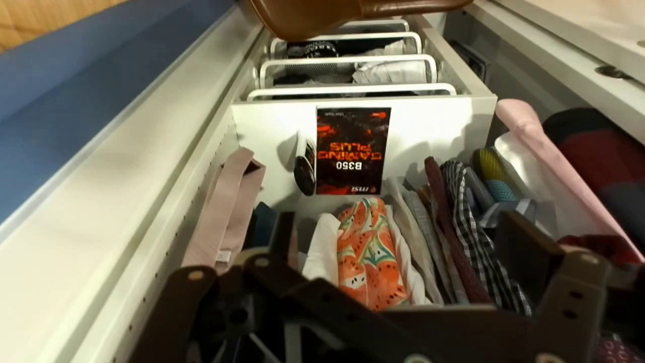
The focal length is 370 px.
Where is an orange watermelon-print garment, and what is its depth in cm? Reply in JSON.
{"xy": [370, 281], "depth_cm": 55.8}
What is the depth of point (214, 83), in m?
0.682
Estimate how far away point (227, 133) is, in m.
0.671
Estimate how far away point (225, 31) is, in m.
0.768
